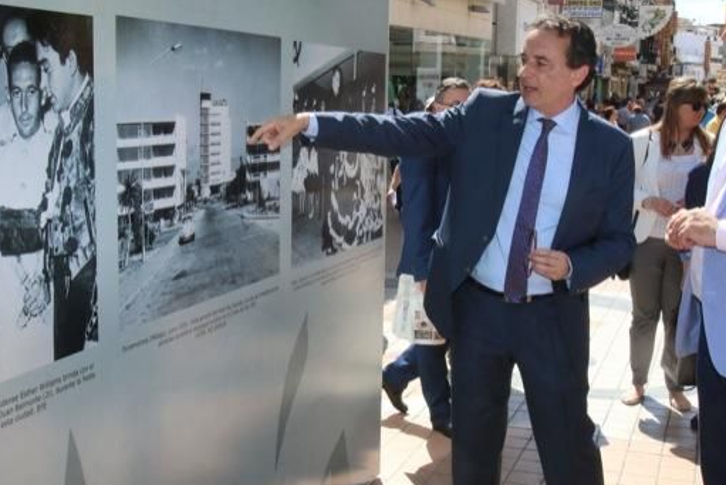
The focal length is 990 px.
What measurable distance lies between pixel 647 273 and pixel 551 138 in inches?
109

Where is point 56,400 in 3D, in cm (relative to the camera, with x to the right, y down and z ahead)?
(-75, 39, 241)

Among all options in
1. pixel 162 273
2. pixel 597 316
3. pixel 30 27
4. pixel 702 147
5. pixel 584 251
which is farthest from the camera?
pixel 597 316

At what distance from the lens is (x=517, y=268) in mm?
3282

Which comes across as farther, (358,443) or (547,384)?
(358,443)

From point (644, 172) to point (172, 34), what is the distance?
3.67m

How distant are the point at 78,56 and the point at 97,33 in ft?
0.33

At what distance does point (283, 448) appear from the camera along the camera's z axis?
364 cm

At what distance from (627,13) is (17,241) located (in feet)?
113

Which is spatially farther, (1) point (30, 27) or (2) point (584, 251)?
(2) point (584, 251)

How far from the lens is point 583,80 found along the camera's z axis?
134 inches

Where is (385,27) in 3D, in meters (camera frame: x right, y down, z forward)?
(0.10, -0.94, 4.36)

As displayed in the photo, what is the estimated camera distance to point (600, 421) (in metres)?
5.79

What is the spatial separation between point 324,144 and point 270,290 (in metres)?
0.58

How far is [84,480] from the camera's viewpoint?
99.5 inches

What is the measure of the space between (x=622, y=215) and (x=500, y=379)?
2.29 feet

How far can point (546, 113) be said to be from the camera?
3358 millimetres

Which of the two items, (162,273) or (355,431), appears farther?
(355,431)

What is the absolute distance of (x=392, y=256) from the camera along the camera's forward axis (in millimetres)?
11001

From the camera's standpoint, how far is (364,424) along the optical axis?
14.6 feet

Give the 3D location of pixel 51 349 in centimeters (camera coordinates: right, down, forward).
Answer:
(-75, 26, 237)

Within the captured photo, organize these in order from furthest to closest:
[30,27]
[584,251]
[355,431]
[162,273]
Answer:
[355,431], [584,251], [162,273], [30,27]

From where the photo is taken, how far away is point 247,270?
3263mm
